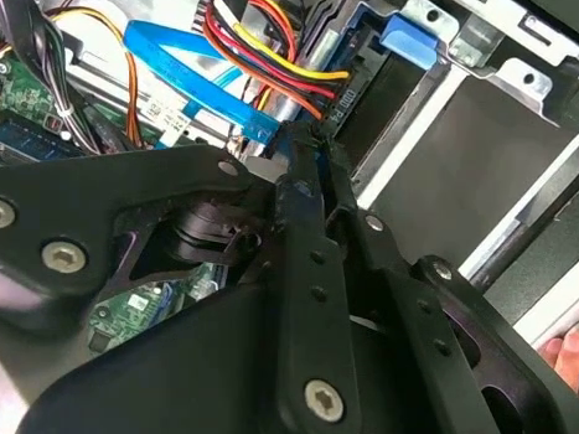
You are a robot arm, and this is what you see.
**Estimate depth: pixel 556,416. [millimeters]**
About 89mm.

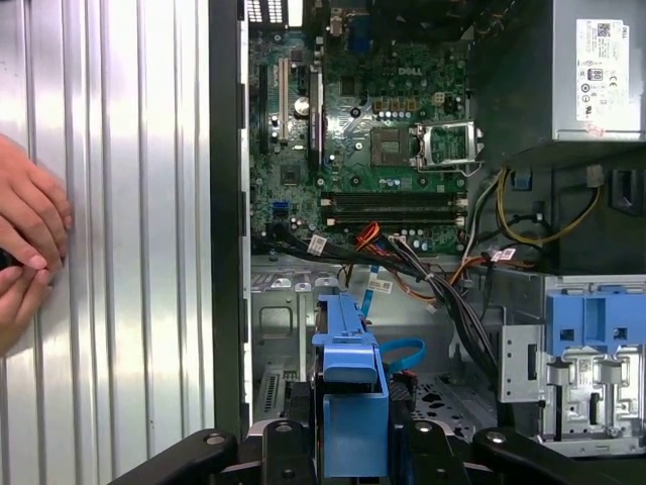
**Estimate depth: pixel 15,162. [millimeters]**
About 400mm.

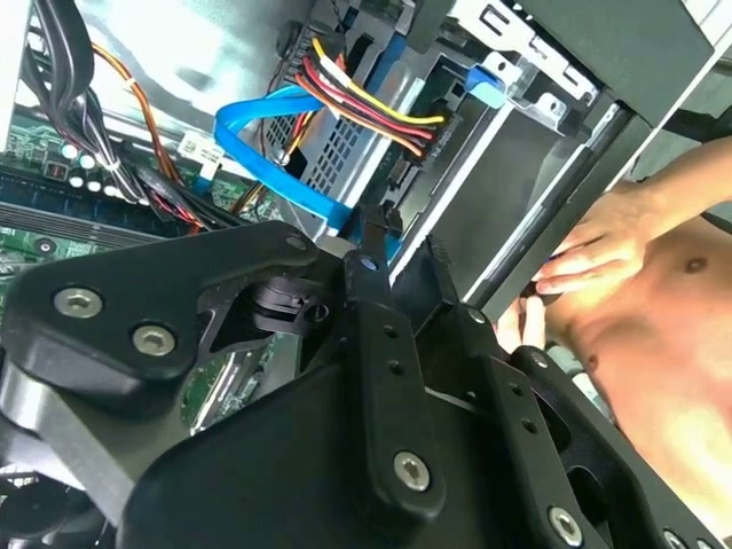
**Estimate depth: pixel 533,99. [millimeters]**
About 185mm.

